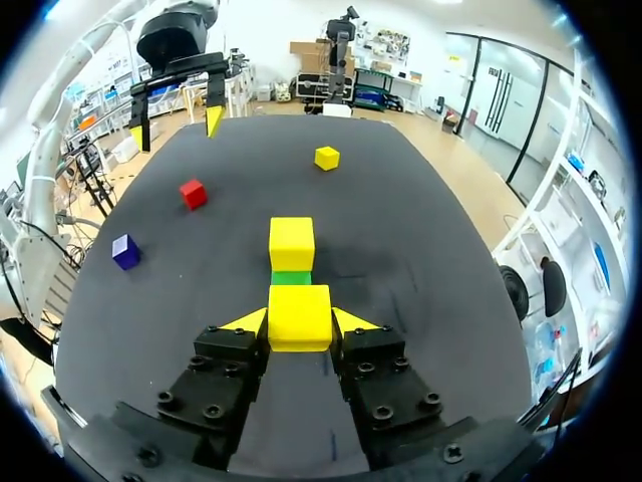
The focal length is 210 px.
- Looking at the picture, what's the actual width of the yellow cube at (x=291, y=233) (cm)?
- The width across the yellow cube at (x=291, y=233) works out to 3.0 cm.
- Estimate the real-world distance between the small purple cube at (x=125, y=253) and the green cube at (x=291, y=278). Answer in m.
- The distance separating the small purple cube at (x=125, y=253) and the green cube at (x=291, y=278) is roughly 0.221 m.
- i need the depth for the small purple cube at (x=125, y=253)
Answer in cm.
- The small purple cube at (x=125, y=253) sits 19.4 cm from the camera.
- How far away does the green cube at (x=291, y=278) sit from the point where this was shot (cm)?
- The green cube at (x=291, y=278) appears at a camera distance of 15.6 cm.
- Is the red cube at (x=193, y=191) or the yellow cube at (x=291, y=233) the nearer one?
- Depth-wise, of the red cube at (x=193, y=191) and the yellow cube at (x=291, y=233), the nearer is the yellow cube.
